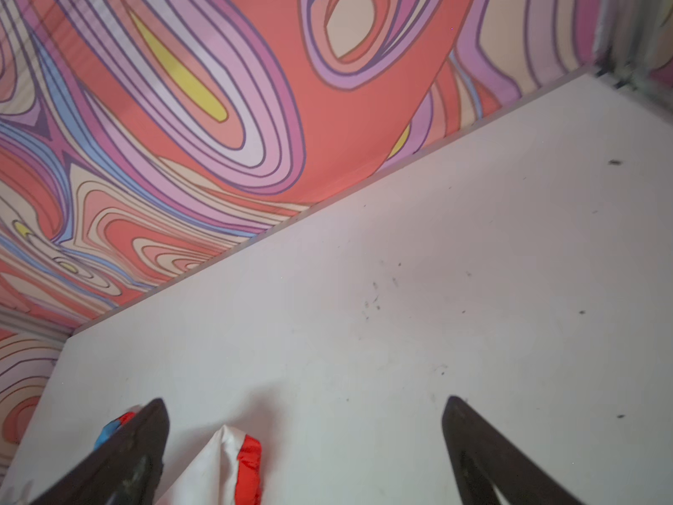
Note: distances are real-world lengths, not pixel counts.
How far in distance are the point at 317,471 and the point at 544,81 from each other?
0.516 m

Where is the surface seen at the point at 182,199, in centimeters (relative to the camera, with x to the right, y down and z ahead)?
(-26.6, -8.5, 46.2)

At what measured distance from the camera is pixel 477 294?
0.978 ft

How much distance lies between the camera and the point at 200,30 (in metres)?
0.313

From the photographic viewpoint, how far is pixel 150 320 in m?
0.521

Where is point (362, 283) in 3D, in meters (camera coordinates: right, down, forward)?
(0.030, 0.036, 0.363)

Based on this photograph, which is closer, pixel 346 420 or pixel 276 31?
pixel 346 420

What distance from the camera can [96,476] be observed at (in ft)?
0.196

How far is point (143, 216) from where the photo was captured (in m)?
0.474

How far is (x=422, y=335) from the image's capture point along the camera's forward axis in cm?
29.8

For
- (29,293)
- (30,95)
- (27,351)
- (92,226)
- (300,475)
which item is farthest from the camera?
(27,351)

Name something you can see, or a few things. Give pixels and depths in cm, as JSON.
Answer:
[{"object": "white sleeve", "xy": [223, 463], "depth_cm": 26.4}]

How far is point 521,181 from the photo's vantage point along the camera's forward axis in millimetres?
345

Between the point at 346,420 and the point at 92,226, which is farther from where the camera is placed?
the point at 92,226

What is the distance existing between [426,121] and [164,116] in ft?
1.214

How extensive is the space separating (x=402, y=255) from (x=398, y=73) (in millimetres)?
219

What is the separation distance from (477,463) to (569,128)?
0.402m

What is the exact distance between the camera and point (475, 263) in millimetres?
316
